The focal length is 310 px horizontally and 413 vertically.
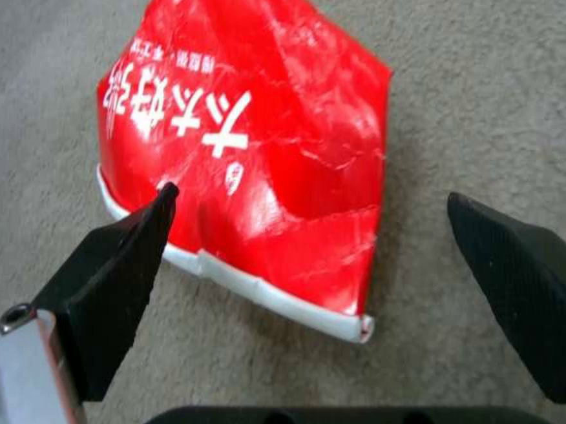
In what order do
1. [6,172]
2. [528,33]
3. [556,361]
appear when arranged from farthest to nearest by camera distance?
1. [6,172]
2. [528,33]
3. [556,361]

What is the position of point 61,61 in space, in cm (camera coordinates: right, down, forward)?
(-19.0, -9.7, 27.1)

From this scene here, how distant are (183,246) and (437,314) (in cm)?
10.5

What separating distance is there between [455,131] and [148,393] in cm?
17.0

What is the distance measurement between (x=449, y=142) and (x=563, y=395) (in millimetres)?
88

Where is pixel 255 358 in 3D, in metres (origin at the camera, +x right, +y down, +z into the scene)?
(-0.012, 0.049, 0.141)

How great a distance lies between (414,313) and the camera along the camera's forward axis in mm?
125

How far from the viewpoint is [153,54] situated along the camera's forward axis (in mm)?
144

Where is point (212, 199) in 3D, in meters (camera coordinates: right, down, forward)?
(-0.029, -0.004, 0.129)

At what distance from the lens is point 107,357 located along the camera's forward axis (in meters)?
0.079

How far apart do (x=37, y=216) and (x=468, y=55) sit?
0.890 ft

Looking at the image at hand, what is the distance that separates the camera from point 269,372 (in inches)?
5.43

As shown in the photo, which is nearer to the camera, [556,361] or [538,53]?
[556,361]

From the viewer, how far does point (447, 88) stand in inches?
5.83

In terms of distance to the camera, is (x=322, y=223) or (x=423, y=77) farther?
(x=423, y=77)

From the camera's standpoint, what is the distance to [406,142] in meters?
0.148

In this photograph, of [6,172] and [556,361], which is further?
[6,172]

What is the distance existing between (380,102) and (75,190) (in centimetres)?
20.2

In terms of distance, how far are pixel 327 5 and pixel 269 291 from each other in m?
0.141

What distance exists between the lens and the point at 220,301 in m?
0.155

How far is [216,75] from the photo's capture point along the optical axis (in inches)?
5.14

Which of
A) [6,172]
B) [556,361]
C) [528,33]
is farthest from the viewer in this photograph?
[6,172]

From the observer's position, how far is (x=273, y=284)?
115 millimetres
